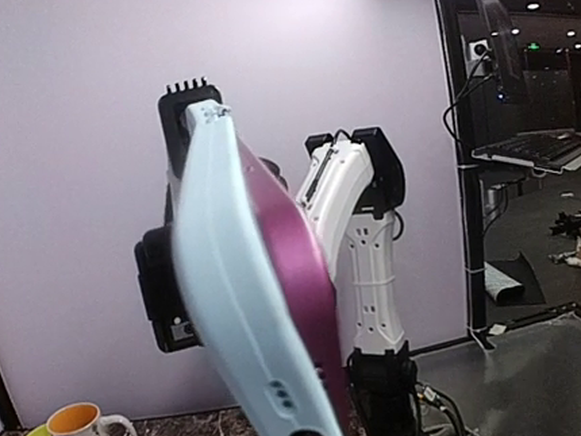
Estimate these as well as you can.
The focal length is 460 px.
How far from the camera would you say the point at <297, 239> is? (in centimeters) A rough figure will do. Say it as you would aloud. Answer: Seven centimetres
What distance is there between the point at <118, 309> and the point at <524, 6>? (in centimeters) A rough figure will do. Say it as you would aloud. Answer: Five hundred four centimetres
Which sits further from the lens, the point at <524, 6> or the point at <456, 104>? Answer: The point at <524, 6>
